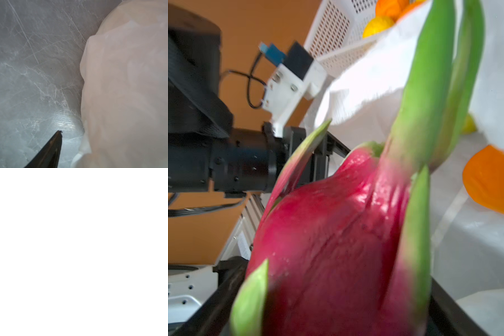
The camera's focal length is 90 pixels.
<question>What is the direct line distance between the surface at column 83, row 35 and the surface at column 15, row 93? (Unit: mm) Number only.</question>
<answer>169</answer>
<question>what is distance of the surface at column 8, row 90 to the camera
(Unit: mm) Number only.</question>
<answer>190</answer>
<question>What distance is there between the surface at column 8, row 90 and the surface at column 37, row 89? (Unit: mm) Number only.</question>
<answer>49</answer>
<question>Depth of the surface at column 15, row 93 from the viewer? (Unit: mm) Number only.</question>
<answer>192</answer>
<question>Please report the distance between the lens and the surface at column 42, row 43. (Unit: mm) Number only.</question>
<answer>188</answer>
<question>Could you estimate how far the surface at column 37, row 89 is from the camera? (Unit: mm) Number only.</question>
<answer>196</answer>
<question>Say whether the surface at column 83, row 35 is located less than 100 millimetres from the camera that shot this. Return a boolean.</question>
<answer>false</answer>
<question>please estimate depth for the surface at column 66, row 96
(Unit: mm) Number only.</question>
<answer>206</answer>
